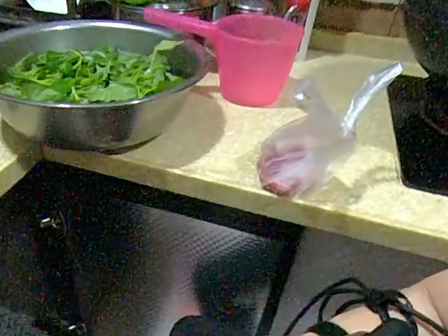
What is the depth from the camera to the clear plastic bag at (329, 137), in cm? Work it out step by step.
Edges: (263, 188), (401, 64)
Physical size across the line of sight: about 22.8 cm
Size in the image = sqrt((401 - 263)^2 + (188 - 64)^2) = 186 px
Focal length: about 380 px
Distance = focal length * physical size / size in the image = 380 * 22.8 / 186 = 46.6 cm
